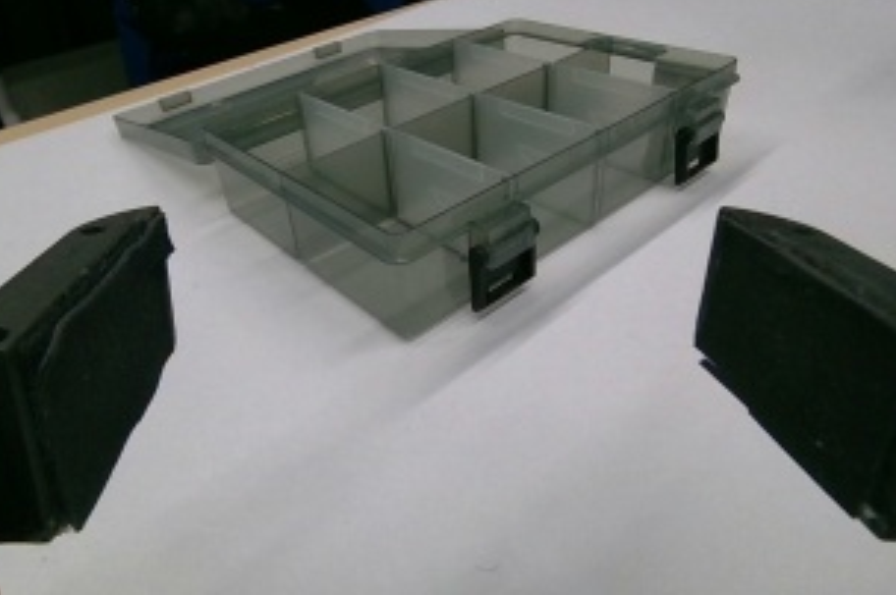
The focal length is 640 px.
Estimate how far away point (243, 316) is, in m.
0.219
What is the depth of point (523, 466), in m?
0.158
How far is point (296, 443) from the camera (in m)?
0.170
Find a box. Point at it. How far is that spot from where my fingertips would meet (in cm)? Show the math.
Where the fingertips would meet: at (450, 278), depth ~ 11.2 cm
Box: at (420, 151), depth ~ 23.5 cm
Ahead = object depth - fingertip depth = 23.5 - 11.2 = 12.3 cm
Right of the fingertips ~ 0.1 cm
Down from the fingertips ~ -3.9 cm
Total distance = sqrt(ahead**2 + right**2 + down**2) = sqrt(12.3**2 + 0.1**2 + (-3.9)**2) = 12.9 cm
